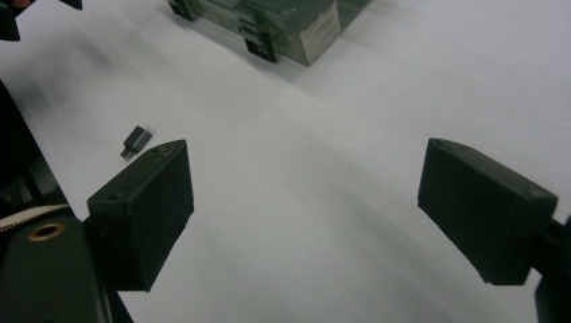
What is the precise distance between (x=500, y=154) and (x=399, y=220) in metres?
0.059

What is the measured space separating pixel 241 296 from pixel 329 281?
0.046 meters

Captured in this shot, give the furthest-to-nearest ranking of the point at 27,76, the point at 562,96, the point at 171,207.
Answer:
1. the point at 27,76
2. the point at 562,96
3. the point at 171,207

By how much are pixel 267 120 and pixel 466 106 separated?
0.117 metres

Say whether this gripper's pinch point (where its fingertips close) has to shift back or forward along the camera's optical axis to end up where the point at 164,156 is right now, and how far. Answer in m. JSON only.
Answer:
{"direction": "back", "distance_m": 0.026}

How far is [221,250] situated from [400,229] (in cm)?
9.7

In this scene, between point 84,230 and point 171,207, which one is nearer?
point 84,230

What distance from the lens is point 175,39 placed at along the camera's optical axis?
10.80 inches

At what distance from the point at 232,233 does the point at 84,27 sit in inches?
13.41

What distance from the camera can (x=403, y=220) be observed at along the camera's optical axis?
14.2cm

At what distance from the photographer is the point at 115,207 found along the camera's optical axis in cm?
6.5

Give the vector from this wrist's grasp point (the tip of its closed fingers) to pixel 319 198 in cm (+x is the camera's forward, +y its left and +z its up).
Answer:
(4.8, -1.0, -1.4)

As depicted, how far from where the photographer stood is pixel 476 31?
0.177m

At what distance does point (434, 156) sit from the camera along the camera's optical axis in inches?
3.59

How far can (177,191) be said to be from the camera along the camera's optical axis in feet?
0.293

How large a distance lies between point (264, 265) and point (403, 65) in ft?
0.479

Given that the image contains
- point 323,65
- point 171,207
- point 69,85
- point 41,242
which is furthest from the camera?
point 69,85

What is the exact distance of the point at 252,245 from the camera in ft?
0.528

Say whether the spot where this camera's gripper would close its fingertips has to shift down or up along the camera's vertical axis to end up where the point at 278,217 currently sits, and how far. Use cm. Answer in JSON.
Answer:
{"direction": "down", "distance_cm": 2.5}

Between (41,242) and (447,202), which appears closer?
(41,242)

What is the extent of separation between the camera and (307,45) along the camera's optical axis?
0.625 ft

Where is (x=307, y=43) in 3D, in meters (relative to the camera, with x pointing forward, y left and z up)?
(0.189, -0.015, 0.076)

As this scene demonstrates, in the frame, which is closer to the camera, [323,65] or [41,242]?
[41,242]

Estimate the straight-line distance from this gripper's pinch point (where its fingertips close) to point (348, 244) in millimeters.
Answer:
53

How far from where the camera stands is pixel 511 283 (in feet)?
0.233

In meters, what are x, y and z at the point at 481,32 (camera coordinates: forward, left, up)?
(0.175, -0.119, 0.078)

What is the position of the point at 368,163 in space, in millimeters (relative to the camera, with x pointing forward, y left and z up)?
(161, -46, -1)
